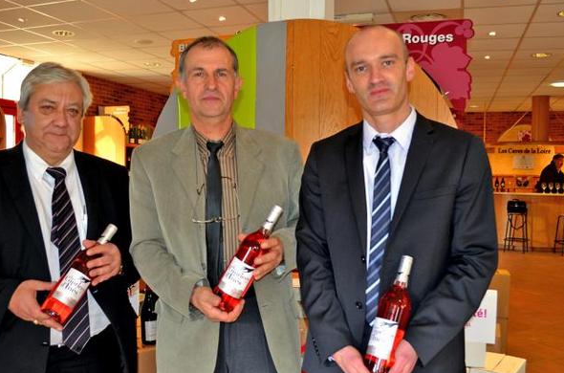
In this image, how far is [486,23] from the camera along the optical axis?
256 inches

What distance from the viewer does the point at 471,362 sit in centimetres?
278

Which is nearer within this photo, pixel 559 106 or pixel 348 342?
pixel 348 342

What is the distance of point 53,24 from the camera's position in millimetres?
6684

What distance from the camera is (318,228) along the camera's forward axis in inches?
62.8

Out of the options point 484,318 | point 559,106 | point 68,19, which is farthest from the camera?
point 559,106

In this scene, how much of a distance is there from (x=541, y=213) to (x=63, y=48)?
29.6 feet

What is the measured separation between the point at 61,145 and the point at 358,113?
169 centimetres

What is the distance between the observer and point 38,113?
162 cm

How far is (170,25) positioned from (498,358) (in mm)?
5263

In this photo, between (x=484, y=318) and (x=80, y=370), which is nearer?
(x=80, y=370)

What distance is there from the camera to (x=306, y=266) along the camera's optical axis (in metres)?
1.58

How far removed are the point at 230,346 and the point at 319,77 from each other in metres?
1.72

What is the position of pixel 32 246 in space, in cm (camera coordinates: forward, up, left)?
(157, -17, 71)

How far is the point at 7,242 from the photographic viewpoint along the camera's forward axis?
1559 millimetres

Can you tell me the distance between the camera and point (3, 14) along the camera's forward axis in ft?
20.5

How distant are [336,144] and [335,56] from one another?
1395 millimetres

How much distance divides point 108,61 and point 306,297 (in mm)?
8246

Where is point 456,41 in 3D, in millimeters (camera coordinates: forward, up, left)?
(3606, 916, -1101)

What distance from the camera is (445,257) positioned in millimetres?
1497

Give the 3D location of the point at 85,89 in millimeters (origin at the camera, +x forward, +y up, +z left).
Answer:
(1747, 307, 621)

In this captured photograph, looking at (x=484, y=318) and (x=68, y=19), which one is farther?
(x=68, y=19)

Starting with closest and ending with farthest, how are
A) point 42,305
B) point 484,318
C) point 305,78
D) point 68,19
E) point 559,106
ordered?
1. point 42,305
2. point 484,318
3. point 305,78
4. point 68,19
5. point 559,106
